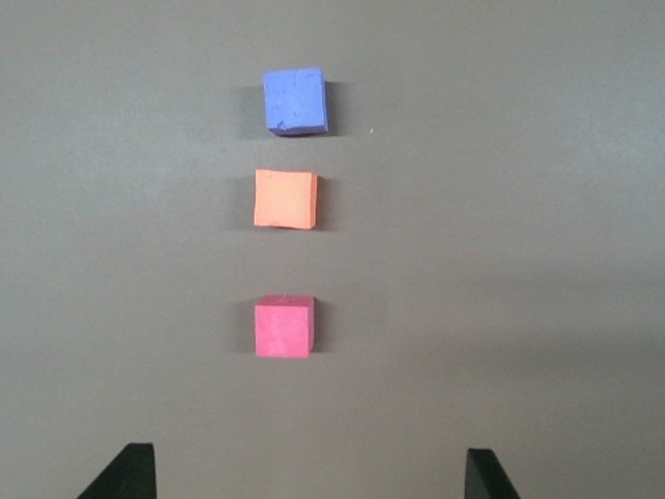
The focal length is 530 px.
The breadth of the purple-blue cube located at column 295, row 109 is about 6.2 cm.
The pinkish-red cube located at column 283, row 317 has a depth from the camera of 58.3 cm.
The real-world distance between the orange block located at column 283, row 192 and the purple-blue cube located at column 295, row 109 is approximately 8.7 cm.
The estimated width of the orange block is 6.3 cm.
